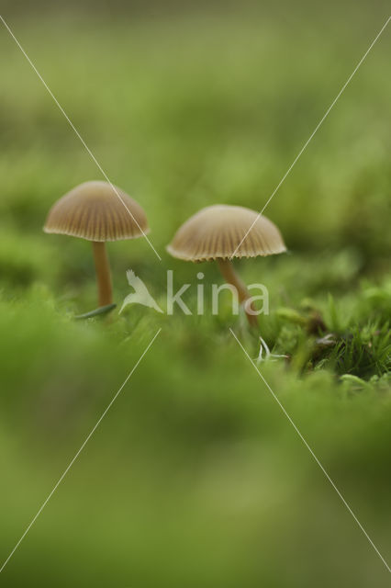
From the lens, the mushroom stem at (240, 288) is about 0.156 m away.
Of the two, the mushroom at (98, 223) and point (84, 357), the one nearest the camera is point (84, 357).
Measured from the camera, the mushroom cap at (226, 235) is 0.143 m away.
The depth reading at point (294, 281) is 0.192 m.
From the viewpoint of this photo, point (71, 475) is 0.085 m away.
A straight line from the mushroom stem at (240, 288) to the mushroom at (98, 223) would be 0.030 m long.
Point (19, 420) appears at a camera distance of 0.087 m.
